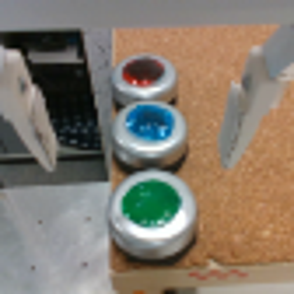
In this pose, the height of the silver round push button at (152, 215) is 4 cm.
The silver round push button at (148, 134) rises 4 cm from the tabletop.
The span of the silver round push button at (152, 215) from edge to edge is 6 cm.
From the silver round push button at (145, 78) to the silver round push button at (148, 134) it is 8 cm.
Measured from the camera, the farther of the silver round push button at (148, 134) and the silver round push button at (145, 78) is the silver round push button at (145, 78).
